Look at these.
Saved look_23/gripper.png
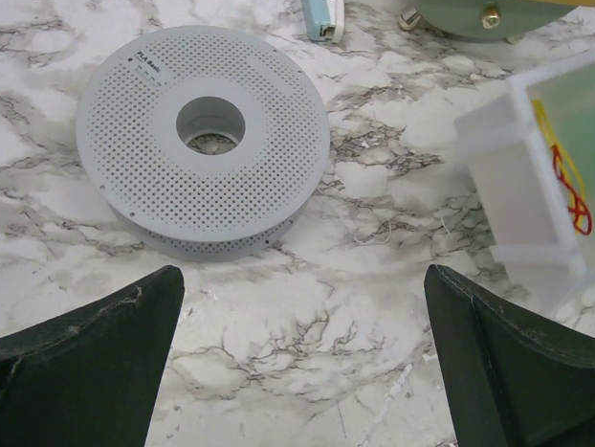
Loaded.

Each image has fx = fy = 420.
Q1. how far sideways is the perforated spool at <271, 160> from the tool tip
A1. 0.036 m left.

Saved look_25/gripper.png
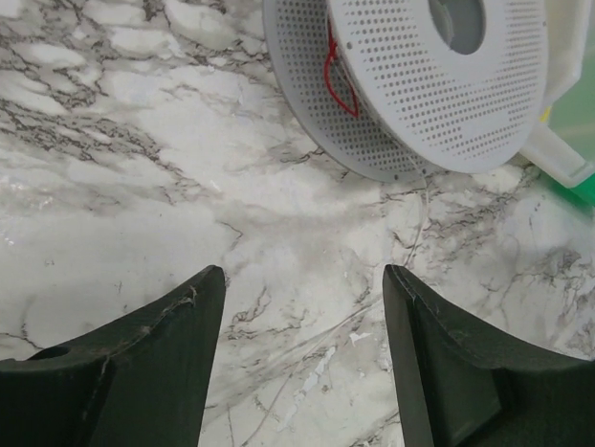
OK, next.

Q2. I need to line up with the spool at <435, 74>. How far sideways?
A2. 0.069 m right.

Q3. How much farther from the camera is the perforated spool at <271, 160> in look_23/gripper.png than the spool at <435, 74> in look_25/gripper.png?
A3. 0.107 m.

